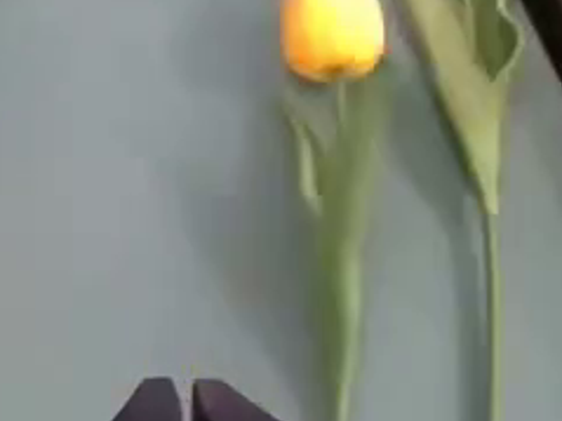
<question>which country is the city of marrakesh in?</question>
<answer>morocco</answer>
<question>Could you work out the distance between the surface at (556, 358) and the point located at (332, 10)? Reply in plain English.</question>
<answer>Straight-line distance, the surface at (556, 358) to the point located at (332, 10): 132 millimeters.</answer>
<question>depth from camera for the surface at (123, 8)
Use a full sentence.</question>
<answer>The distance between the camera and the surface at (123, 8) comes out to 289 millimeters.</answer>
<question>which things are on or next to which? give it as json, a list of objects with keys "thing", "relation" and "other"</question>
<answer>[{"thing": "orange-yellow flower", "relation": "on", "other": "grey surface"}, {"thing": "right-hand green stem", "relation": "on", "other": "grey surface"}, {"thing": "right-hand green stem", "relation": "next to", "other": "orange-yellow flower"}]</answer>
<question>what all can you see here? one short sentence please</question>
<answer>there's a flower with a green stem and leaves, another green stem with leaves, and dark gripper tips, all over a plain grey surface.</answer>
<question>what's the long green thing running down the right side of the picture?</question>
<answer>a flower stem with leaves</answer>
